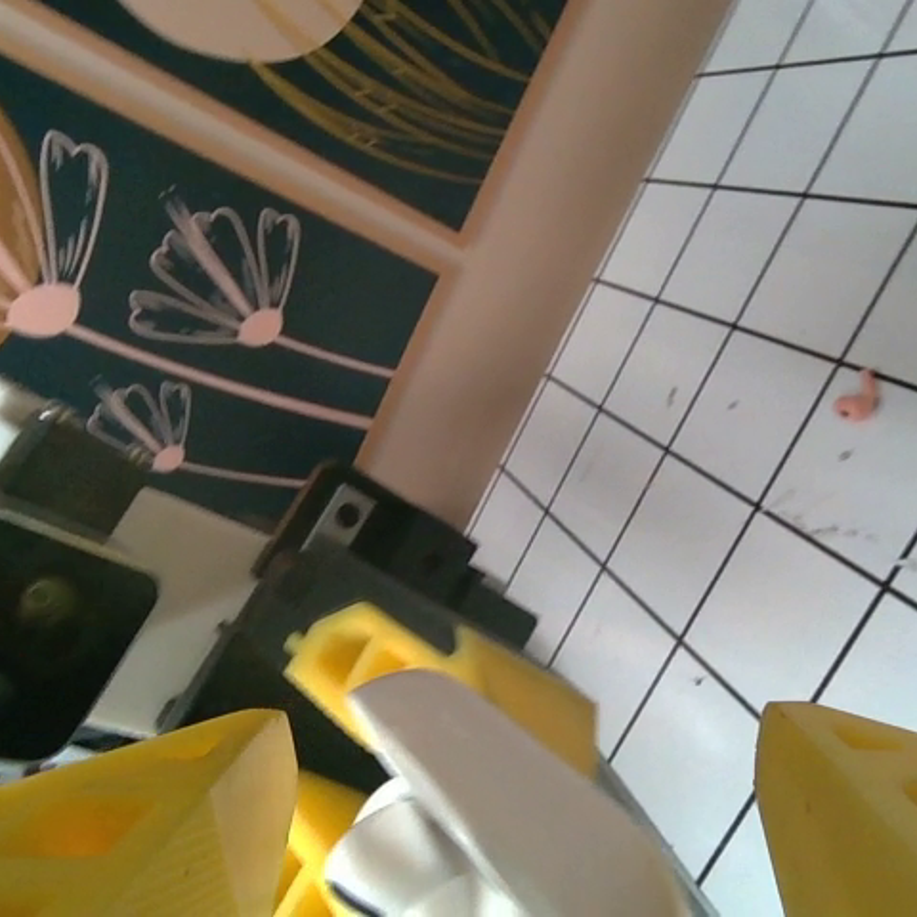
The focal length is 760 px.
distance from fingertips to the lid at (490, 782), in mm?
Approximately 7 millimetres.
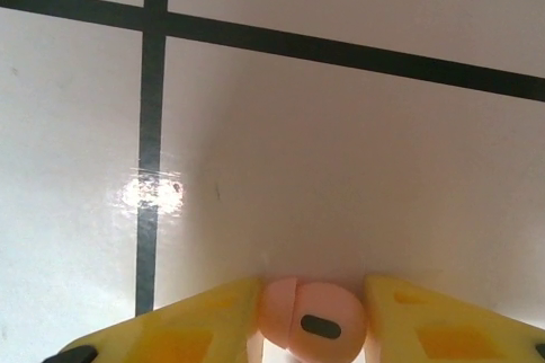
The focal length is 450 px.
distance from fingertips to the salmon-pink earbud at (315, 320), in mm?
Approximately 8 millimetres.
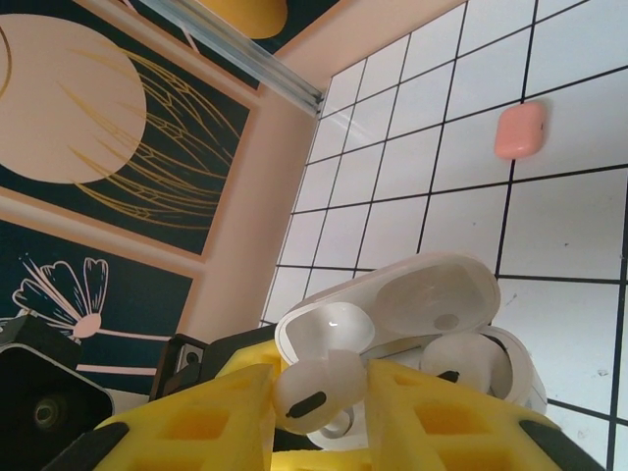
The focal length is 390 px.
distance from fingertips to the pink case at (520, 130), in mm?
Approximately 386 millimetres.
